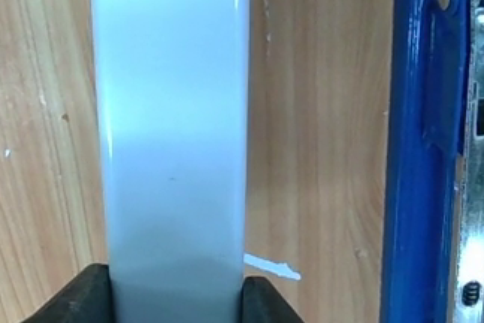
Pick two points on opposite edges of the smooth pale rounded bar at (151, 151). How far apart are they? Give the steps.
Actual size ≈ 2.7 cm
Endpoints: (100, 151), (245, 151)
Size in the image = 245 − 100 = 145 px
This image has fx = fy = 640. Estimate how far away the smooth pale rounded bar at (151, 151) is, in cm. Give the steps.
Depth = focal length × actual size / size in the image = 640 × 2.7 / 145 = 11.9 cm
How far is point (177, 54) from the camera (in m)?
0.109
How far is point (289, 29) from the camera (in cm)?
17.8
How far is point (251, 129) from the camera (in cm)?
19.1
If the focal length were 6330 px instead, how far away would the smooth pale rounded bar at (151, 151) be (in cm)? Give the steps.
Depth = focal length × actual size / size in the image = 6330 × 2.7 / 145 = 117.9 cm
